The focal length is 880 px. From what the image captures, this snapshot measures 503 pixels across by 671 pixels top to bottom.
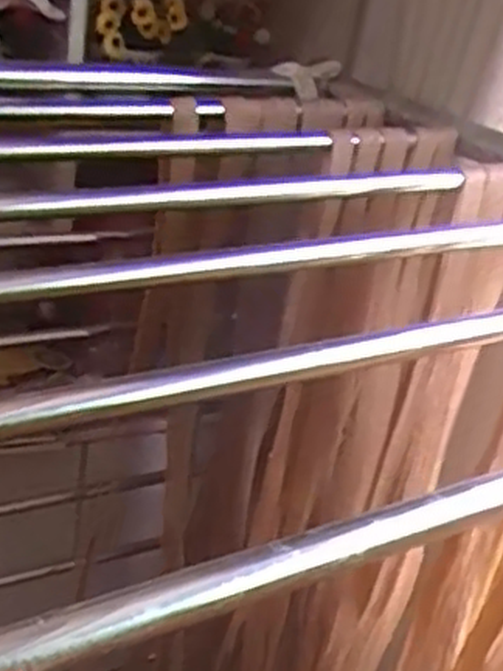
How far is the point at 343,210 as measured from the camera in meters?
0.902

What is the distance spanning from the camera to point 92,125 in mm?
906

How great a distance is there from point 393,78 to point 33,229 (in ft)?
1.512

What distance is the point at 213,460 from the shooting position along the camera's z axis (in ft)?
3.723

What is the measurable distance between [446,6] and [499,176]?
0.272 metres

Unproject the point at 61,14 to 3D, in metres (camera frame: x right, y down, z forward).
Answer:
(-0.233, -0.388, 1.117)

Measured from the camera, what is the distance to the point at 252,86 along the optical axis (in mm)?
1058

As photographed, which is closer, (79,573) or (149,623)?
(149,623)

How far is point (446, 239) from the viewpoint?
0.681 m

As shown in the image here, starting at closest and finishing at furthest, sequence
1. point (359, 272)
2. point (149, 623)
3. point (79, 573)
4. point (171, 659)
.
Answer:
point (149, 623) → point (359, 272) → point (79, 573) → point (171, 659)

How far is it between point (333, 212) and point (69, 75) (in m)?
0.339

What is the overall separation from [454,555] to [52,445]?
66.6 centimetres

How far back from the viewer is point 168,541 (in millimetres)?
1202

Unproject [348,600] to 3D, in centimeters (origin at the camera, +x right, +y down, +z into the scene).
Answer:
(11.5, 31.3, 101.1)

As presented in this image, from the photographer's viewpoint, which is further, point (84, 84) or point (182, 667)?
point (182, 667)

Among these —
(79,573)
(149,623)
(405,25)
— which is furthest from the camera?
(79,573)

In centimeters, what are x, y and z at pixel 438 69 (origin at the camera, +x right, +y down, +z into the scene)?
(20.4, -28.8, 100.7)

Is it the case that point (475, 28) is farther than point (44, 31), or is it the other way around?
point (44, 31)

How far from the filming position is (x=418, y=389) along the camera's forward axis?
0.884 metres

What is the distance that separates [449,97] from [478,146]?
0.084 meters

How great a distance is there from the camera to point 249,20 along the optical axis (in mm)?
1287

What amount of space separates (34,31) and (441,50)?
1.654 feet

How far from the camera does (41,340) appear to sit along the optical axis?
3.523ft
